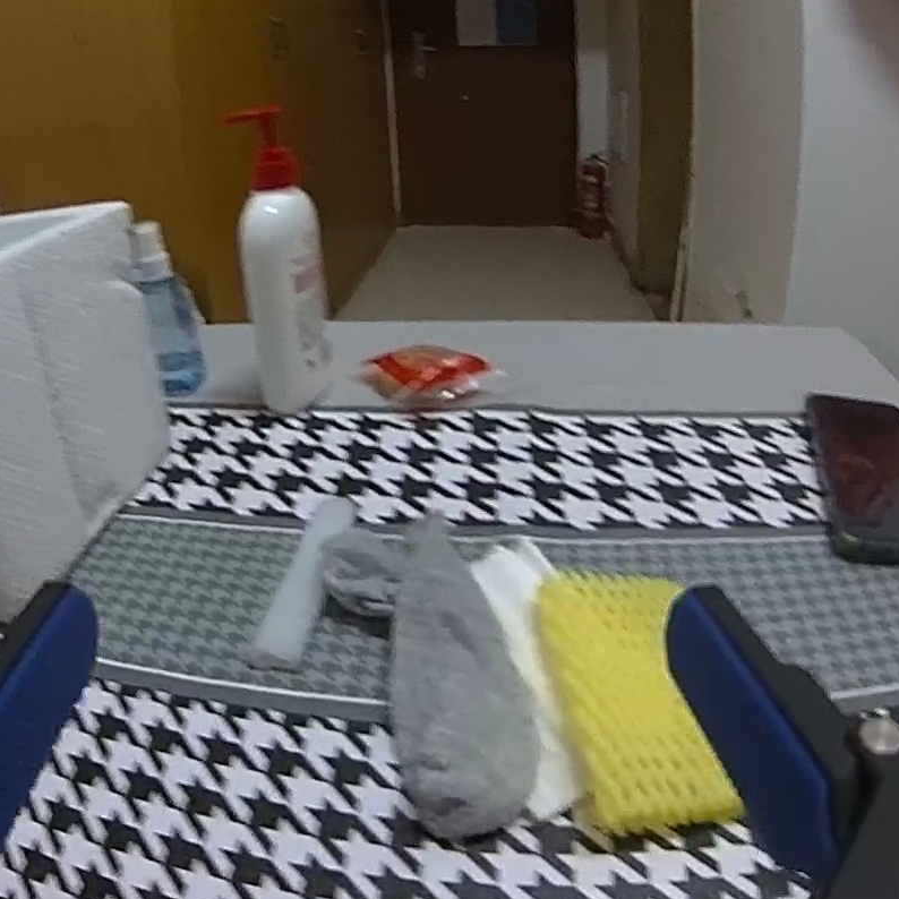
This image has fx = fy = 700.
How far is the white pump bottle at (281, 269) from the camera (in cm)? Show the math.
Actual span ~ 19.8 cm
Opposite edges: (264, 107), (297, 408)
Apparent span = sqrt((297 - 264)**2 + (408 - 107)**2) = 303 px
Depth = focal length * actual span / apparent span = 700 * 19.8 / 303 = 45.7 cm
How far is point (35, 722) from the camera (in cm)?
8.2
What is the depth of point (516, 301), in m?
2.806
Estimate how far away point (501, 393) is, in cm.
47.1
